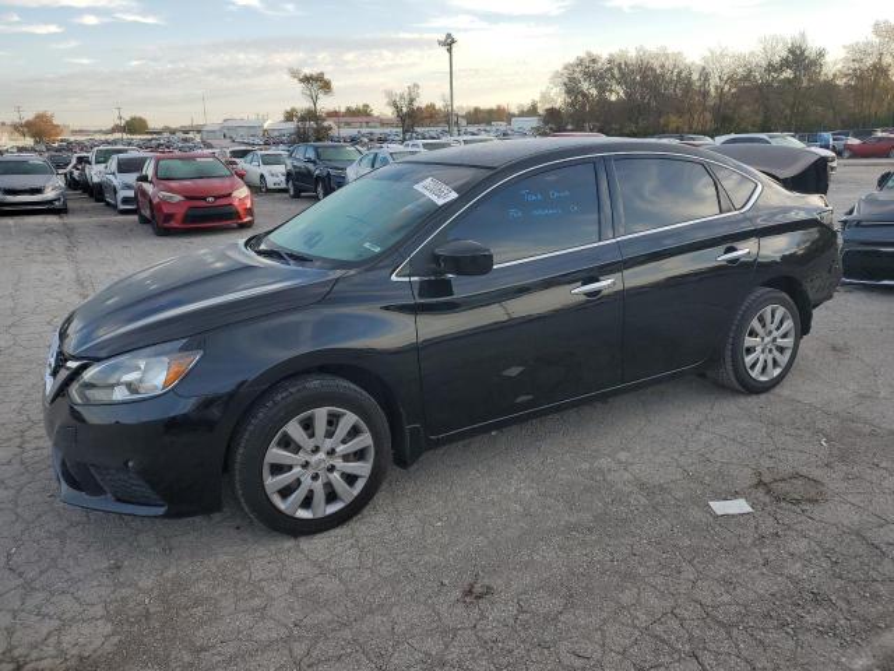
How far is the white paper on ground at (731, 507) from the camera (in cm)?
344.3
